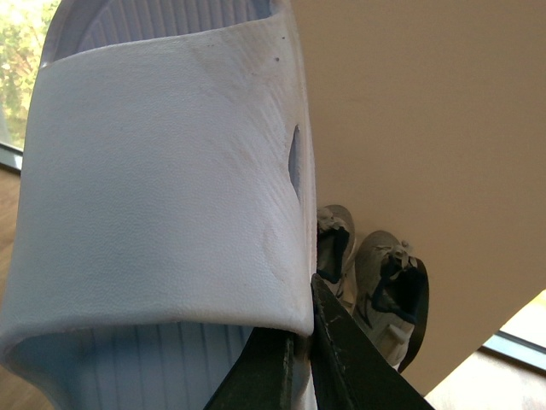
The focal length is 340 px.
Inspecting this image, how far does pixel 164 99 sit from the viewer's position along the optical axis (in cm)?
7.5

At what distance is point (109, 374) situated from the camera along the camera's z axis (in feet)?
0.346

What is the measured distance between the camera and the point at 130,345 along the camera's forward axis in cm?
10.9

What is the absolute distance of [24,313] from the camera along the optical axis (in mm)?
70

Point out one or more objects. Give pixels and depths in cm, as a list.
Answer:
- matching pale slipper (163, 196): 6.9 cm

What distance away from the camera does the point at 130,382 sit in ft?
0.348

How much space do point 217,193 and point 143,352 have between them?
0.069m

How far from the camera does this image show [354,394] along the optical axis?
0.059 meters

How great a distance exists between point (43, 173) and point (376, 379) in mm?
84

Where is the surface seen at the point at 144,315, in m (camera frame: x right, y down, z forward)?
(-0.024, 0.020, 0.062)

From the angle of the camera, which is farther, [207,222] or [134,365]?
[134,365]

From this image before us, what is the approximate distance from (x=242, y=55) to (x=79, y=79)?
0.040 m

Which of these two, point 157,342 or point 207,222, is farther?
point 157,342

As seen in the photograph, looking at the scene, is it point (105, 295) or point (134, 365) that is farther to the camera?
point (134, 365)

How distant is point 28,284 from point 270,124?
63mm

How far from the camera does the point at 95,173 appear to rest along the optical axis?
0.072m

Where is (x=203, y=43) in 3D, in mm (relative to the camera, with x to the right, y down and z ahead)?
(-16, -38, 78)

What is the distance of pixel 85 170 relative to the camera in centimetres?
7.4
